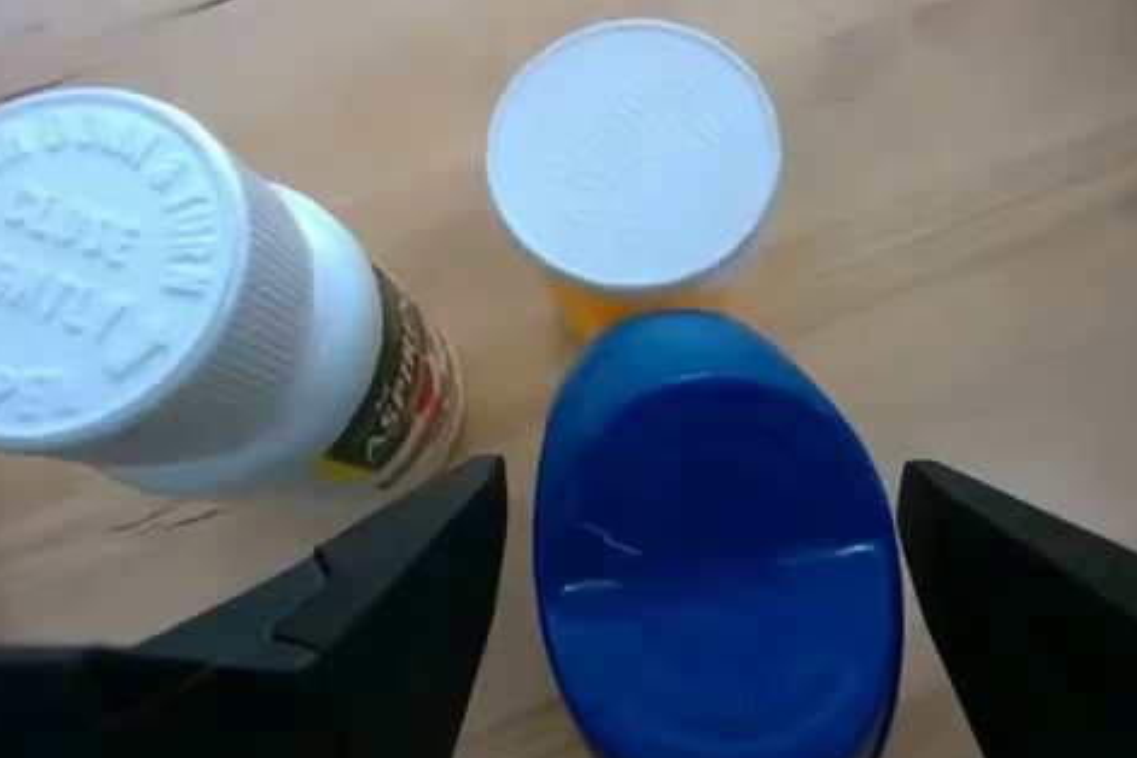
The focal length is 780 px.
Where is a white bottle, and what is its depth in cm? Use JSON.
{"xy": [141, 322], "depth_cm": 8.5}
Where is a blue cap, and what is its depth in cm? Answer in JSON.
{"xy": [715, 520], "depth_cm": 9.4}
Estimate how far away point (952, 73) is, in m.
0.20
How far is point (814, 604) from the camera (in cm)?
9.0
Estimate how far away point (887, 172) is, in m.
0.19
